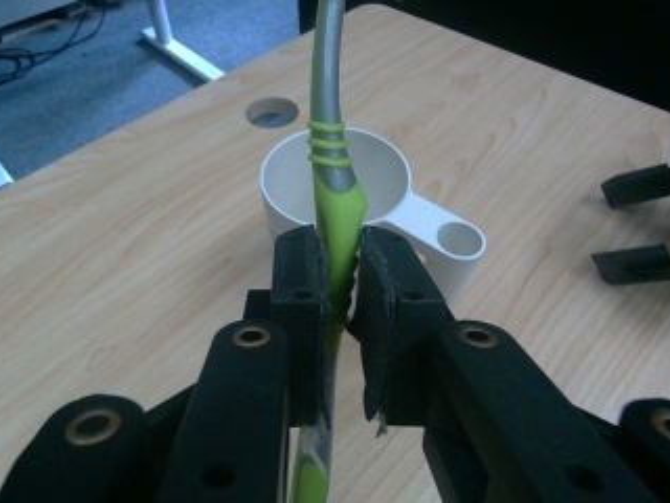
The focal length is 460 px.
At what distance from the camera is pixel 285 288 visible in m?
0.083

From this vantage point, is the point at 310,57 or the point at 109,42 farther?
the point at 109,42

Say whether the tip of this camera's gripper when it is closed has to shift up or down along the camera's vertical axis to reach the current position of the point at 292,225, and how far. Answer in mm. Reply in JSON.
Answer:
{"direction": "up", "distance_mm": 20}

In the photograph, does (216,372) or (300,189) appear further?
(300,189)

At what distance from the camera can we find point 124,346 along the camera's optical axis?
0.268 meters

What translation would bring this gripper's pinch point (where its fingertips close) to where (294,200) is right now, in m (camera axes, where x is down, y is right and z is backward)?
(-0.038, -0.024, -0.152)

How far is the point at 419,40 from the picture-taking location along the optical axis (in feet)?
1.696

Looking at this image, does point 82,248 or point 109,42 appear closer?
point 82,248

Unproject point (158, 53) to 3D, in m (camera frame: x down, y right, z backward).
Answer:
(-0.745, -0.667, -1.652)

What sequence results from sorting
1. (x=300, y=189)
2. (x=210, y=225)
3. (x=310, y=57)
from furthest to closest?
1. (x=310, y=57)
2. (x=210, y=225)
3. (x=300, y=189)

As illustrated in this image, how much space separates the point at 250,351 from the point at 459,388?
1.23 inches

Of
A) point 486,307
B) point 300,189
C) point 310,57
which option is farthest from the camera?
point 310,57

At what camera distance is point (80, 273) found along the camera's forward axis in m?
0.300

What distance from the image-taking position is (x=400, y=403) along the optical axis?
0.084 metres

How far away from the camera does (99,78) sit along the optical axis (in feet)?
5.061

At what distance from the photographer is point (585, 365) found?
0.280m

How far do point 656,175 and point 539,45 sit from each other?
1.030m

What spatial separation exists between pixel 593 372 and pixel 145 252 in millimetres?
296

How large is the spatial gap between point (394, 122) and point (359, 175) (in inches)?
7.00

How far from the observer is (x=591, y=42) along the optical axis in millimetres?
1126

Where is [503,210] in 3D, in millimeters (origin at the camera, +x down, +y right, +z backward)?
(-31, 126, -356)

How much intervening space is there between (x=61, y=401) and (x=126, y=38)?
1.867m

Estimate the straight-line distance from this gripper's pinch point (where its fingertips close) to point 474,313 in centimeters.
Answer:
20.7

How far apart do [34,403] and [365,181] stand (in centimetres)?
22.8

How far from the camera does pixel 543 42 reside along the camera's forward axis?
1.193 meters

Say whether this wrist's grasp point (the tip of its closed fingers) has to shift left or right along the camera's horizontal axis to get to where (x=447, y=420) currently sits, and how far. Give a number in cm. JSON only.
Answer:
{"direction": "right", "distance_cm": 1.9}

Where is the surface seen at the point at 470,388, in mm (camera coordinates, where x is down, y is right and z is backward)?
(19, 18, -64)
